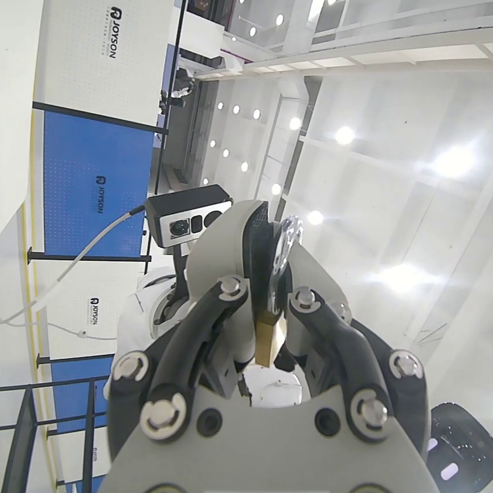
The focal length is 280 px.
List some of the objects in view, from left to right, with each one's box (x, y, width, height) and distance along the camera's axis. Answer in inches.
- white partition panel: [31, 260, 112, 99]; 129.4 in
- blue partition panel: [44, 111, 109, 146]; 106.1 in
- blue partition panel: [51, 357, 61, 76]; 137.0 in

